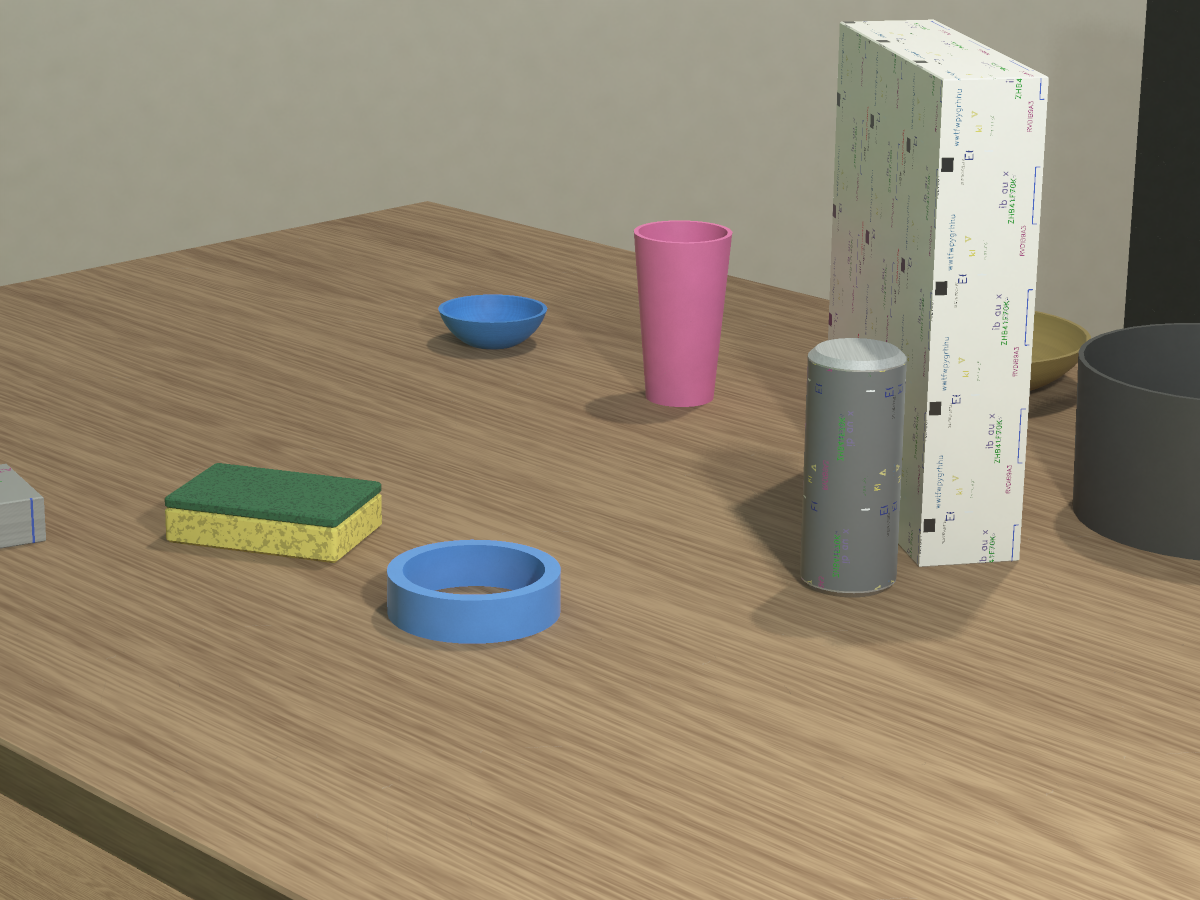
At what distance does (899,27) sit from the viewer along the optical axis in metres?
1.615

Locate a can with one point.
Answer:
(852, 466)

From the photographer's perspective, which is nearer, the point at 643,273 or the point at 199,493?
the point at 199,493

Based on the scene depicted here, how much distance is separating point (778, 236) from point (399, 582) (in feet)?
10.900

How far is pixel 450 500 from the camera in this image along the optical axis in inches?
64.59

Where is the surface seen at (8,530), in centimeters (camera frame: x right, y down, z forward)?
(-33.5, 4.6, 155.1)

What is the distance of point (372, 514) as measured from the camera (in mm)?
1577

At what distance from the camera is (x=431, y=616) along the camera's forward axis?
1424 mm

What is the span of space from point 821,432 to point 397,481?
318mm

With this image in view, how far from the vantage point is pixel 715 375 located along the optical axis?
1.838 metres

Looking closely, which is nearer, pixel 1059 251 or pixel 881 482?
pixel 881 482

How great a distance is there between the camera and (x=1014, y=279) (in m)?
1.497

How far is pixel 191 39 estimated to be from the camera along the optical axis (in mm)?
4370

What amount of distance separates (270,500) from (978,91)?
0.456 meters

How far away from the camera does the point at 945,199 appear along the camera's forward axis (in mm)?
1475

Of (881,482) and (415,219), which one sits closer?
(881,482)

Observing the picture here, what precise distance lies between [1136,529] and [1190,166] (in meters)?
1.419

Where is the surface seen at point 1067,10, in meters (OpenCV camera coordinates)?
(0.803, -0.755, 4.708)
